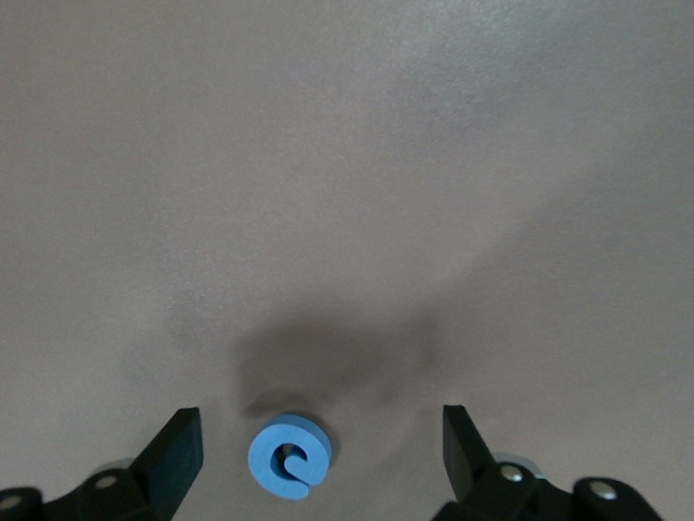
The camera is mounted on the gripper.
Q: Do we move right or left to line up with the blue letter seen at 290,456?
A: left
Q: wrist cam: the blue letter seen at 290,456 above or below the jaws' center line, how far
A: 0.6 inches down
